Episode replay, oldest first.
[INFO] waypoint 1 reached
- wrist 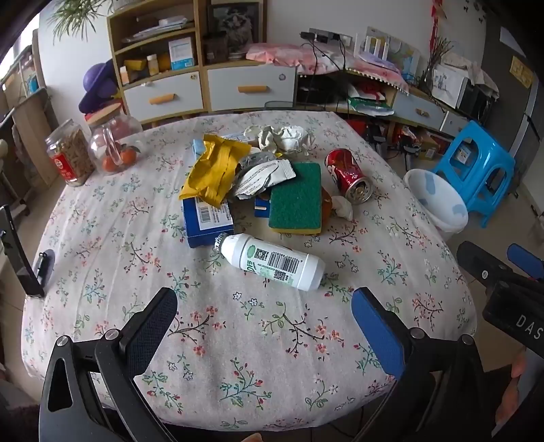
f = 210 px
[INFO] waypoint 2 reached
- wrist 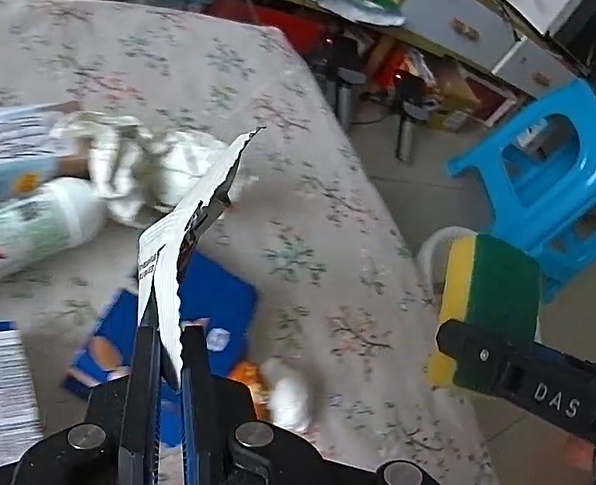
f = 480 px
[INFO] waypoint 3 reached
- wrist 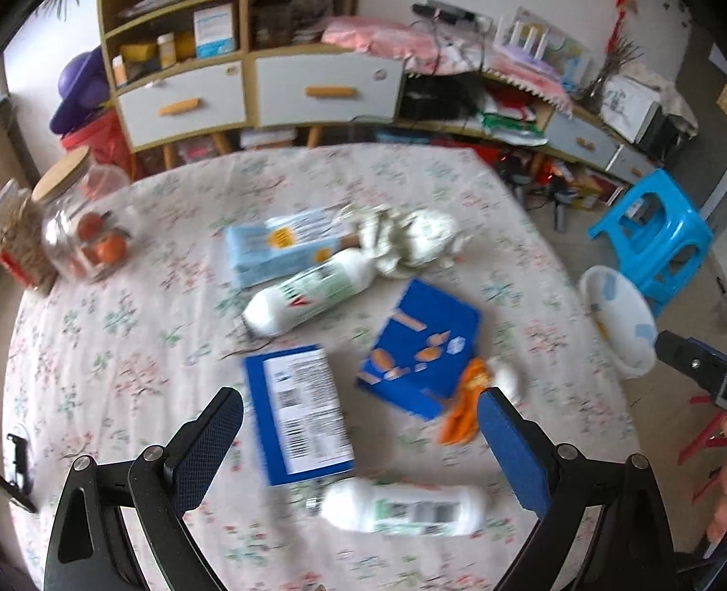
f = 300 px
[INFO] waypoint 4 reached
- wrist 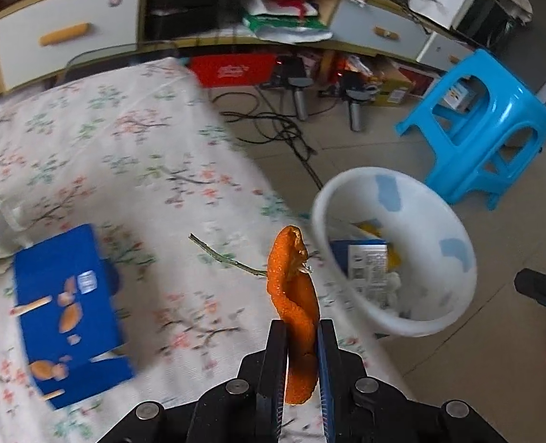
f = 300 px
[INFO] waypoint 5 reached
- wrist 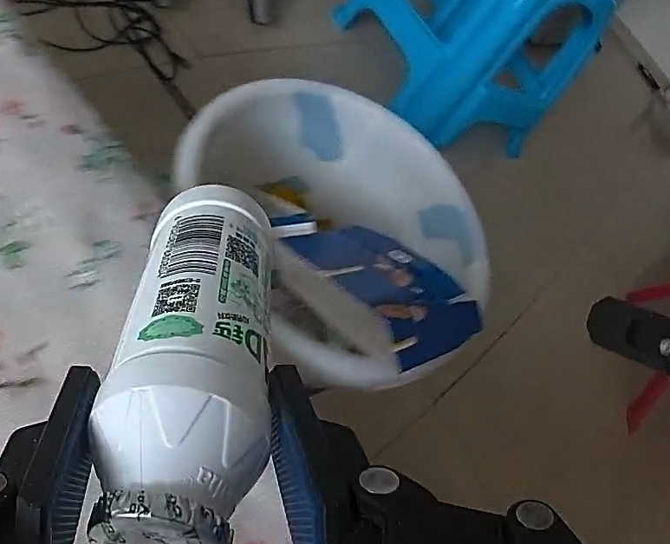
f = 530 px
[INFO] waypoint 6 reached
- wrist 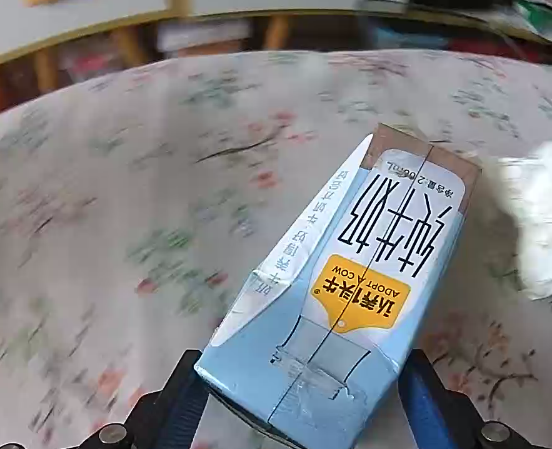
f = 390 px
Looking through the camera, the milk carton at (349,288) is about 0.097 m away.
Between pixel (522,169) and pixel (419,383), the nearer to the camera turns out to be pixel (419,383).
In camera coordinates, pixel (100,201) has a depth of 0.165 m.
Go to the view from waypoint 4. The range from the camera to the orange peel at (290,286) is 0.113 m.
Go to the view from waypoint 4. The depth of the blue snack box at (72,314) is 0.135 m.
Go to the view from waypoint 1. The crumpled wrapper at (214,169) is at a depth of 0.261 m.
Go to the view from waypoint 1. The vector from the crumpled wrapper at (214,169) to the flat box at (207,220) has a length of 0.074 m.
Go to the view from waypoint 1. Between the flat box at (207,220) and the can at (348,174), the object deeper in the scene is the can.
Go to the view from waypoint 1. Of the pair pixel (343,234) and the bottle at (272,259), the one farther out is pixel (343,234).
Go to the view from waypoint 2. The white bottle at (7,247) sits 0.193 m from the camera.
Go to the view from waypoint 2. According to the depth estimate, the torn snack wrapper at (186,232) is 0.129 m from the camera.
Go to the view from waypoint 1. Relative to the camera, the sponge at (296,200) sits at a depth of 0.232 m.
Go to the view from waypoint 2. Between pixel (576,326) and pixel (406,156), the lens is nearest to pixel (406,156).
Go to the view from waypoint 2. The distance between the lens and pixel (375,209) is 0.413 m.
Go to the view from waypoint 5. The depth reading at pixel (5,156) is 0.175 m.
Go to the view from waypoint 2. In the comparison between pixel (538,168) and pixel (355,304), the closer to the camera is pixel (355,304).
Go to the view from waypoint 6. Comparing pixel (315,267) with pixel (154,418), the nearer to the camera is pixel (154,418).
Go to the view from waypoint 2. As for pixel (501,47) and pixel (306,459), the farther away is pixel (501,47).
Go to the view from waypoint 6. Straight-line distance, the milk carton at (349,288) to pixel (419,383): 0.031 m.
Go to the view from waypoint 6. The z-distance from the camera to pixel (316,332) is 0.093 m.
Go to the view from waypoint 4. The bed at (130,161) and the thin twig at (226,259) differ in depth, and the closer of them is the thin twig.
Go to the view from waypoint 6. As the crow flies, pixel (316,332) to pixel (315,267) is 0.018 m.
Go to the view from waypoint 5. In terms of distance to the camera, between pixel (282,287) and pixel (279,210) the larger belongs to pixel (279,210).
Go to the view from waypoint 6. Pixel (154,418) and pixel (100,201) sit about 0.119 m from each other.
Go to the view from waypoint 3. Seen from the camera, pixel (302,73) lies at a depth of 0.551 m.
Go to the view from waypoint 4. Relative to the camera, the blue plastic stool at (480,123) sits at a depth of 0.677 m.
